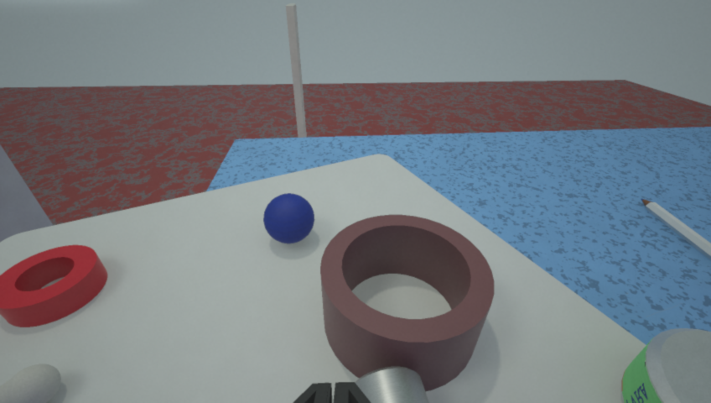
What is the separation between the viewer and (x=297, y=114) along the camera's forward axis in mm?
1850

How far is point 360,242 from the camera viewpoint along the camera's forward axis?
0.217 m

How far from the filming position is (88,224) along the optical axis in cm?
29.7

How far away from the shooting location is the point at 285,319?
0.702ft

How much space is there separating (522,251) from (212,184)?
327 millimetres

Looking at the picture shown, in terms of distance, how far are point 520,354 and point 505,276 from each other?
2.58 inches

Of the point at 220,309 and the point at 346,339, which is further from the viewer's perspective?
the point at 220,309

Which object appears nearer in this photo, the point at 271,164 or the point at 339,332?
the point at 339,332

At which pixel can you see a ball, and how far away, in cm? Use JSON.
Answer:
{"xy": [288, 218], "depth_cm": 25.1}

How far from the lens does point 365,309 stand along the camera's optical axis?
16.4 cm

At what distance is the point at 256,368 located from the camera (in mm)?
186

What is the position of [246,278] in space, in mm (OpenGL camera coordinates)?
(-83, -59, -244)

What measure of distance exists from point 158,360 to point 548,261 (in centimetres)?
29.3

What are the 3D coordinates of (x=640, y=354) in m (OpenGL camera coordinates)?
(0.153, -0.082, -0.170)

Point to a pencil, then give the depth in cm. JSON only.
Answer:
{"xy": [679, 227], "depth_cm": 29.4}

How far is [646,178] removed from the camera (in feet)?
1.266

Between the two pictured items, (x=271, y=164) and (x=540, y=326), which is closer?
(x=540, y=326)

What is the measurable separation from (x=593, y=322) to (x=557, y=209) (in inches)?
5.71

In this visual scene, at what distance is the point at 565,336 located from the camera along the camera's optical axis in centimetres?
20.6
